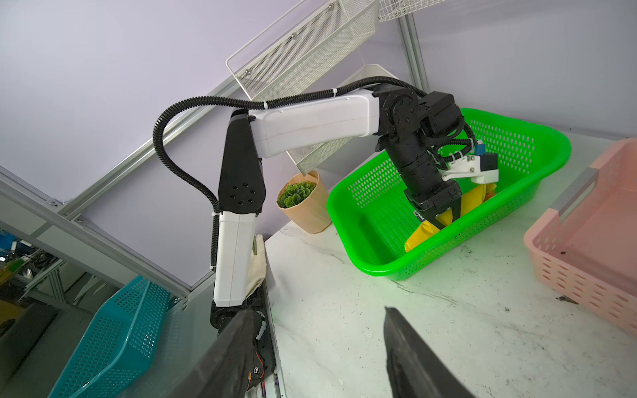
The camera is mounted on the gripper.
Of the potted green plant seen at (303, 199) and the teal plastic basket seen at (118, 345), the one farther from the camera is the teal plastic basket.
